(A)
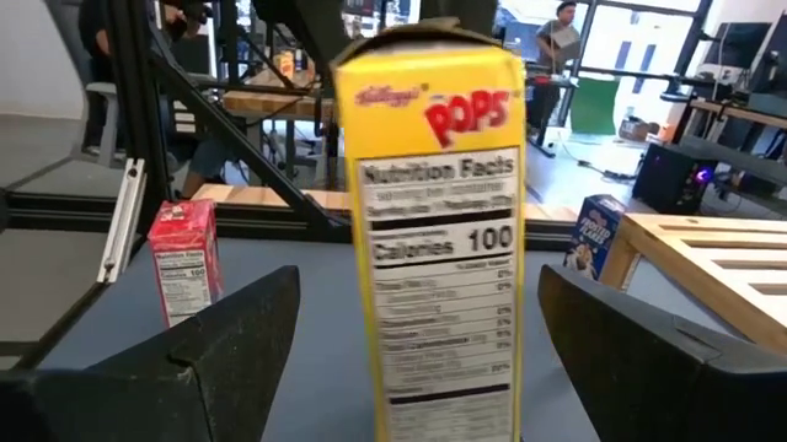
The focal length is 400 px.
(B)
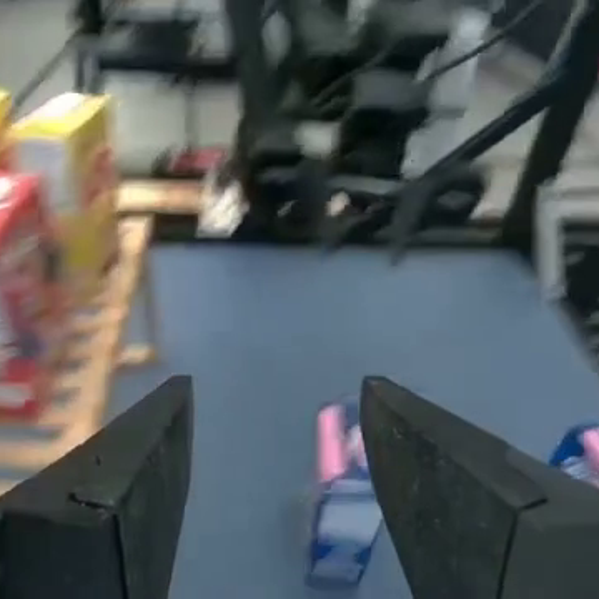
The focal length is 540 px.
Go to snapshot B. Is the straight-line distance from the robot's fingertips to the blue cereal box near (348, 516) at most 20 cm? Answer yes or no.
No
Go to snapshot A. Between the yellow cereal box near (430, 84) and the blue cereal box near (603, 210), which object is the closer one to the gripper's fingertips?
The yellow cereal box
